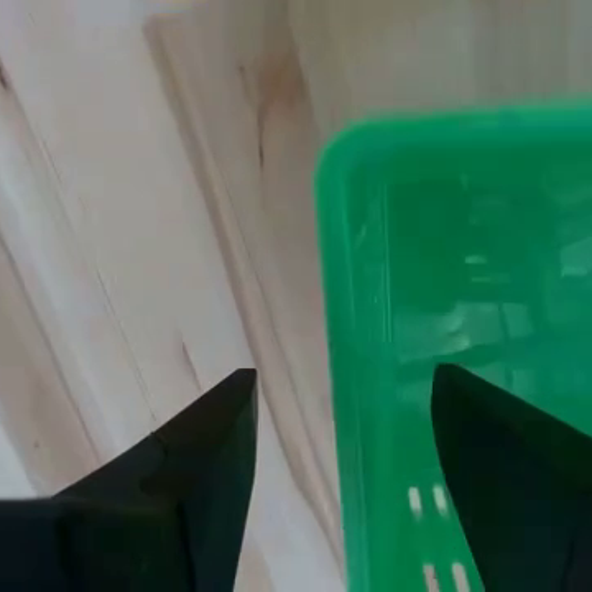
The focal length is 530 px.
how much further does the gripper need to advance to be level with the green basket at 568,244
83 millimeters
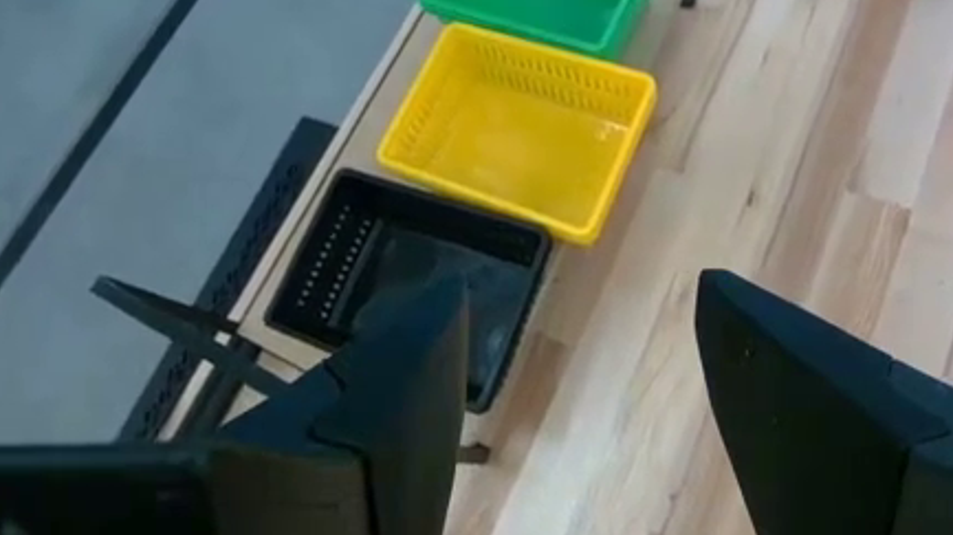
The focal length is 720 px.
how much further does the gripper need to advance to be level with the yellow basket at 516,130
416 millimeters
